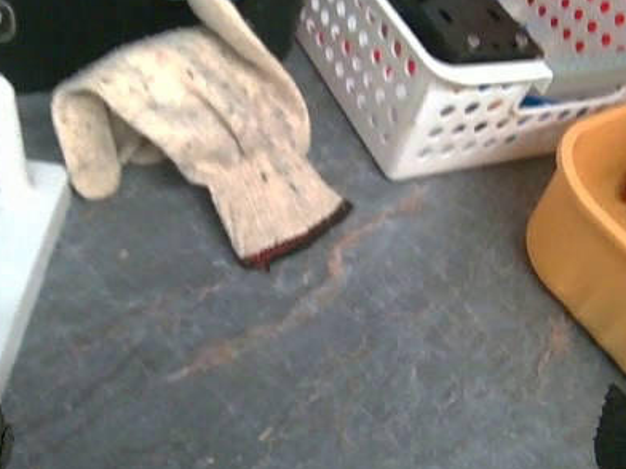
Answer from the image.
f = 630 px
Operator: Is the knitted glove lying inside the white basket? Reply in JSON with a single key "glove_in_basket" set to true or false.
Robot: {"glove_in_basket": false}
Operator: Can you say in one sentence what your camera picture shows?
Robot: It shows a speckled knitted glove on a dark, veined grey surface, with a white perforated basket and an orange-yellow container nearby.
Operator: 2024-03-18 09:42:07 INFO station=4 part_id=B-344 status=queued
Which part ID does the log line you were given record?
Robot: The log line records part ID B-344.
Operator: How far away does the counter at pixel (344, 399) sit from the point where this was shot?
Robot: The depth at the counter at pixel (344, 399) is 10.2 inches.
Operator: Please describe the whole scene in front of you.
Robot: A worn, cream-coloured knitted glove with a dark red edge on its cuff lies on a dark grey surface with brownish veins. Behind it to the right is a white plastic basket full of holes, with a black object in it, and an orange-yellow container stands at the right edge. Part of a white object shows at the left edge.
